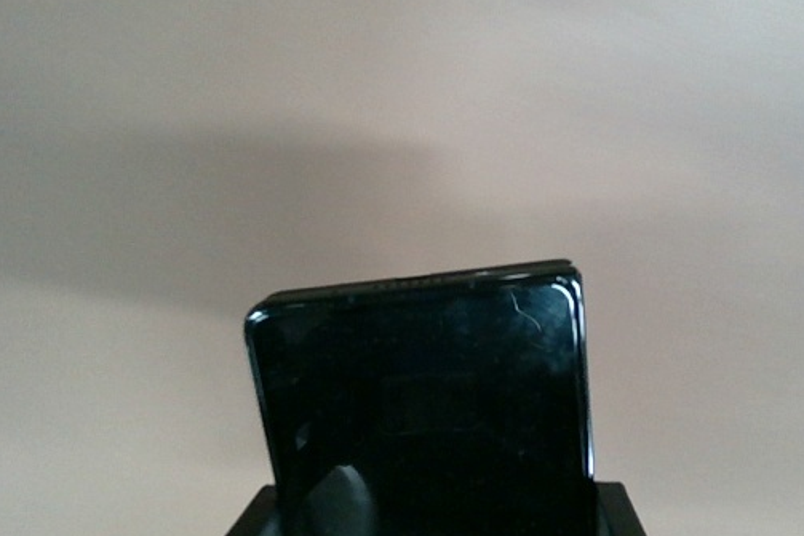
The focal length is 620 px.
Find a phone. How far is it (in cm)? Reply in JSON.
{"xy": [424, 402], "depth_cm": 13.6}
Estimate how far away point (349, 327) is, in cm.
13.1
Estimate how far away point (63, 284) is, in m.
0.242
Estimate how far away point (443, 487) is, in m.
0.141
